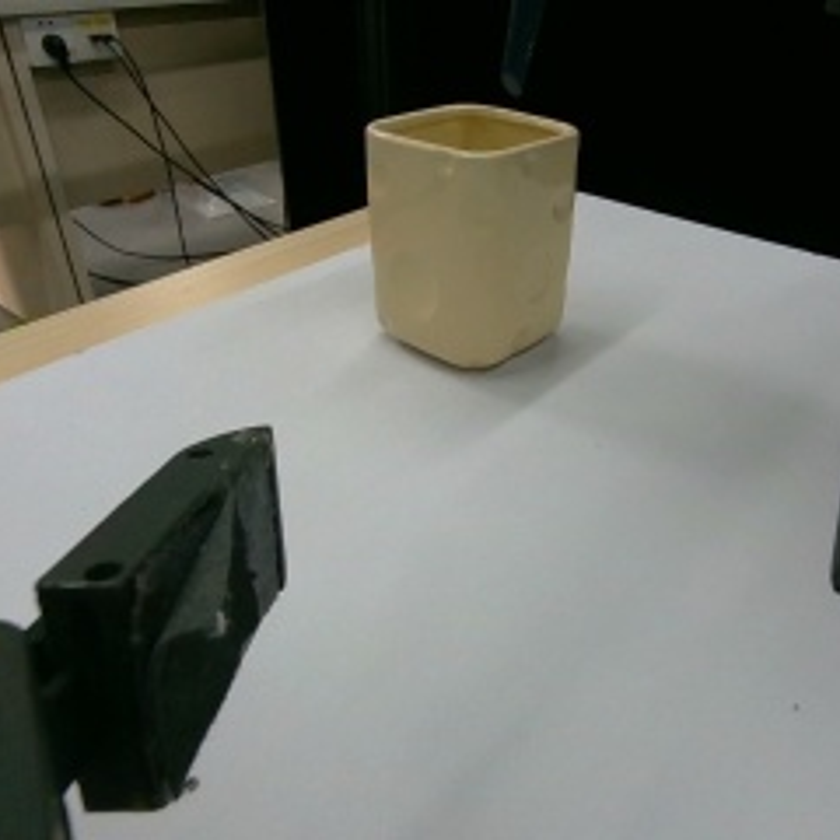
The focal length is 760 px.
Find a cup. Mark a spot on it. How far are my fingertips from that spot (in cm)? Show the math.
Where the fingertips would meet: pixel (565, 471), depth ≈ 11.4 cm
Cup: pixel (470, 232), depth ≈ 34.3 cm
Ahead = object depth − fingertip depth = 34.3 − 11.4 = 22.9 cm
Right of the fingertips ≈ -2.3 cm
Down from the fingertips ≈ -9.2 cm
Distance = √(ahead² + right² + down²) = √(22.9² + (-2.3)² + (-9.2)²) = 24.8 cm
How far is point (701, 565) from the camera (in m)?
0.28
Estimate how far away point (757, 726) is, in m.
0.23
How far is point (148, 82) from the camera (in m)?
1.52
